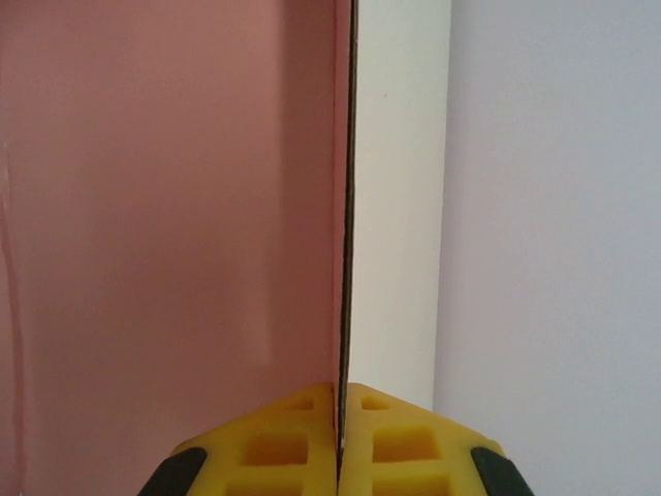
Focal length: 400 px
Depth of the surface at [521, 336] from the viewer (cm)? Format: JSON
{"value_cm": 50.9}

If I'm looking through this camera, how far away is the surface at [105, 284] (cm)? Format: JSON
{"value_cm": 13.1}

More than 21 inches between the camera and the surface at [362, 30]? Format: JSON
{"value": false}

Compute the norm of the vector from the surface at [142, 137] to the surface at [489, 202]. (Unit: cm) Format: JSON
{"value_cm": 44.2}

